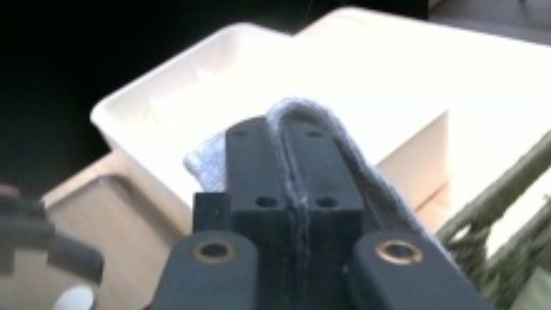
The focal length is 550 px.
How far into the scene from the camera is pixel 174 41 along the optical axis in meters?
1.440

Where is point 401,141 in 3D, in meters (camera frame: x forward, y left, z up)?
(0.372, -0.083, 0.010)

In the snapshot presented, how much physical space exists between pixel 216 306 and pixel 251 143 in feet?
0.153

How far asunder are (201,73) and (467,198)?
0.303 meters

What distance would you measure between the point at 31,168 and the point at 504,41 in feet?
3.686

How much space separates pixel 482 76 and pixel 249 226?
506 mm

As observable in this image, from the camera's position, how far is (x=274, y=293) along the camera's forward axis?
83 mm

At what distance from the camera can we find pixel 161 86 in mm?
565

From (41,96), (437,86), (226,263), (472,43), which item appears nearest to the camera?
(226,263)

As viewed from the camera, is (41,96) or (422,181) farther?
(41,96)

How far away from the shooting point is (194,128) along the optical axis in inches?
20.98

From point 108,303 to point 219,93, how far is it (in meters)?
0.245

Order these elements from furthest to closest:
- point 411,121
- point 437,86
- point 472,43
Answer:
1. point 472,43
2. point 437,86
3. point 411,121

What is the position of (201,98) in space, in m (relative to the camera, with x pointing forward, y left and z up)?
(0.575, 0.080, 0.061)

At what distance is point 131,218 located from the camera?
1.635ft

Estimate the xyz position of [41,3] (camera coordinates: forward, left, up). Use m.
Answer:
(1.188, 0.539, 0.349)

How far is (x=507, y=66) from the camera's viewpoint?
1.765ft

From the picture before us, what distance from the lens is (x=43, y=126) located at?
129.0 cm

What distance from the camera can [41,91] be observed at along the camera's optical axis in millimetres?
1255

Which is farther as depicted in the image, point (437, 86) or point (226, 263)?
point (437, 86)

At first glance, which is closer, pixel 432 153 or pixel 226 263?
pixel 226 263

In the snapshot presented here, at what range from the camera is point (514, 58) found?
1.785ft

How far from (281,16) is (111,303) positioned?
4.400 feet
